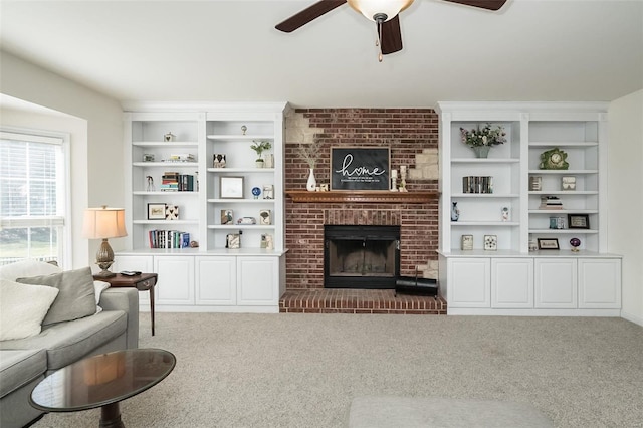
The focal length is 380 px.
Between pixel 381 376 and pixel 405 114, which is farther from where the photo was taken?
pixel 405 114

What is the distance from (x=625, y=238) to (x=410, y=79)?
3.19m

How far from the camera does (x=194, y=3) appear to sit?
95.7 inches

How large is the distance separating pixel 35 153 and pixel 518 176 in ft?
18.4

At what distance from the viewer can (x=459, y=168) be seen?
5.14 metres

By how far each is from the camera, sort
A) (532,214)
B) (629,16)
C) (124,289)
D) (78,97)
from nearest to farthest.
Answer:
(629,16)
(124,289)
(78,97)
(532,214)

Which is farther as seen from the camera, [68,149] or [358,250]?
[358,250]

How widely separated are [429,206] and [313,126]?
6.28 ft

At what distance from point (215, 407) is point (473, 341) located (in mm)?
2515

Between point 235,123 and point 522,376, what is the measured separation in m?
4.35

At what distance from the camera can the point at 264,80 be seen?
3.94 m

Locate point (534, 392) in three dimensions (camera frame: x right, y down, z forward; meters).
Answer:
(1.52, 1.27, 2.69)

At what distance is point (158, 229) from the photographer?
5.30m

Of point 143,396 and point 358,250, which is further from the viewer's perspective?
point 358,250

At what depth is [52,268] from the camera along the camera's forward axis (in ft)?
10.3

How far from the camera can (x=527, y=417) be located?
5.45 feet

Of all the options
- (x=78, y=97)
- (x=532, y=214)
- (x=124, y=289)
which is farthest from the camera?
(x=532, y=214)

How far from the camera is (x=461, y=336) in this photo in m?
3.86

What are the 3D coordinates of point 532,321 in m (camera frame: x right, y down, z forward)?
(2.44, 1.24, 4.38)

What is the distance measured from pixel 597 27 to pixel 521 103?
205 cm

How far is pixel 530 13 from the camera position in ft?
8.29

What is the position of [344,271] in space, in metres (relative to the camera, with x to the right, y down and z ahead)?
(0.32, 0.81, 5.29)

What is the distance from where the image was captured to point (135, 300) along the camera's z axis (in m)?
3.32
